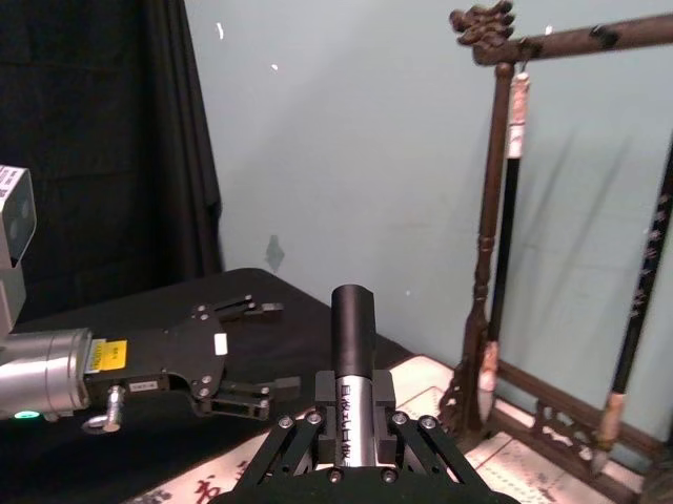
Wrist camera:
Prompt: does the surface at (155, 404) sit closer to the lens than the silver barrel at (353, 420) does
Response: no

Prompt: does the surface at (277, 455) sit closer to the lens than the surface at (341, 87) does
Response: yes

Prompt: does the surface at (115, 312) sit closer to the lens than the surface at (129, 443) does
Response: no

Prompt: Find the distance between the silver barrel at (353, 420) and the surface at (46, 251). Roughly is fine.
Response: approx. 82 cm

